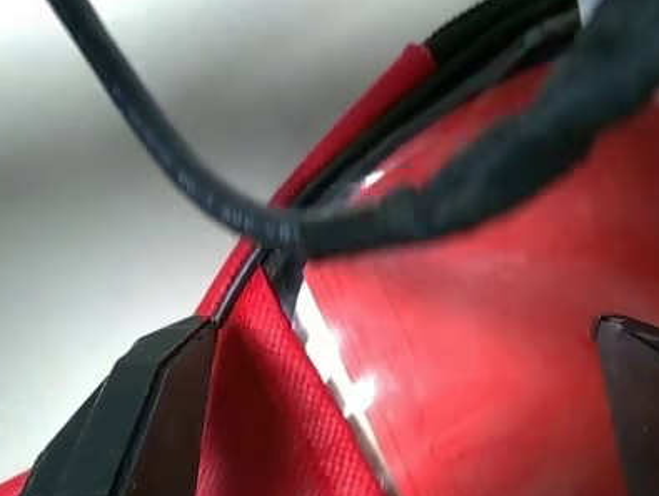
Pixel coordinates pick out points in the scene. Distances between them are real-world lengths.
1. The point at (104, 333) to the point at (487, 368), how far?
approx. 8.4 centimeters
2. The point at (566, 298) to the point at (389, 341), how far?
approx. 3.4 centimeters
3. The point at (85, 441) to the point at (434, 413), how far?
approx. 6.6 centimeters
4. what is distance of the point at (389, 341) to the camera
approx. 12.6 centimeters
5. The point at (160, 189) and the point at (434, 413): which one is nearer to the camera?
the point at (434, 413)
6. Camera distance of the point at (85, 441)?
approx. 8.1 centimeters
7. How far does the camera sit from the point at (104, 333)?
approx. 14.7 centimeters
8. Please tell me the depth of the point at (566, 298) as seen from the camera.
approx. 12.2 centimeters
